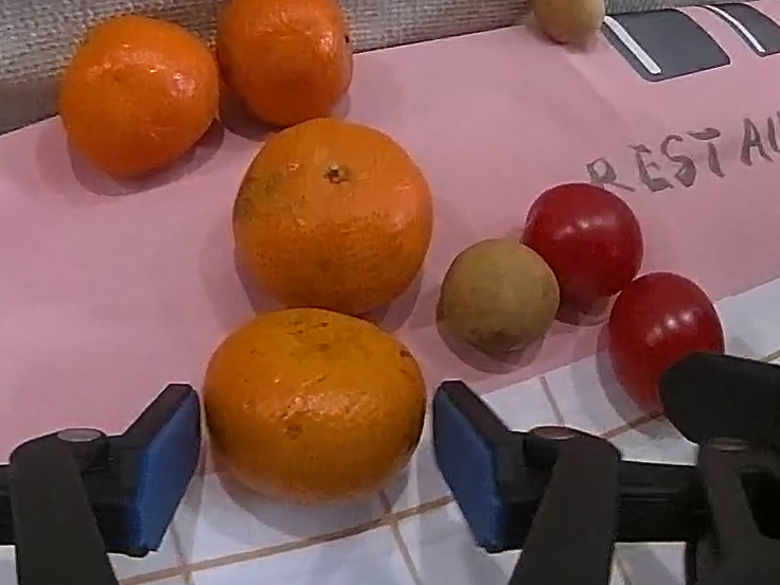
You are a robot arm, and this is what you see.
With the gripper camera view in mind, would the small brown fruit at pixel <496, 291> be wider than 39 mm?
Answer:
No
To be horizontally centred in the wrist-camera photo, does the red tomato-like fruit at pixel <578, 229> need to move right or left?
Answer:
Left
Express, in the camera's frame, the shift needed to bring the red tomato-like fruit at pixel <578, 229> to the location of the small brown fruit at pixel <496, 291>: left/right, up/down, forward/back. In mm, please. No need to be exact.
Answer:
22 mm to the left, 14 mm down, 8 mm back
